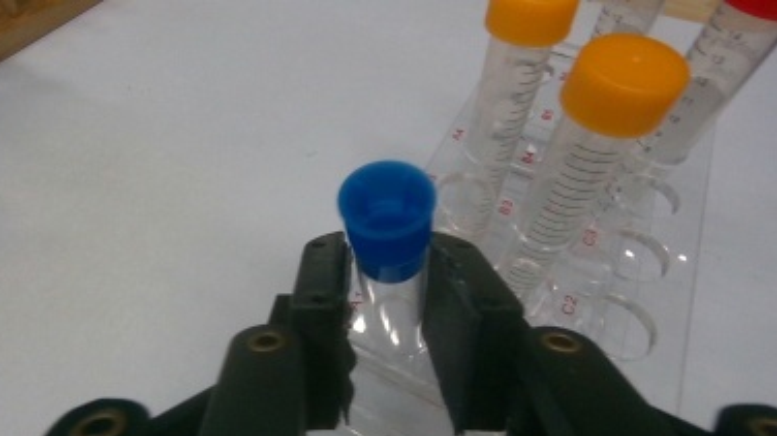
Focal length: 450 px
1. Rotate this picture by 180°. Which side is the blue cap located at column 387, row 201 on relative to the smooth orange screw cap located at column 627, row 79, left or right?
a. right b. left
a. right
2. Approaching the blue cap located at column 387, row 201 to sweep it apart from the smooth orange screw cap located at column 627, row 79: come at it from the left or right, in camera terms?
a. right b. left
a. right
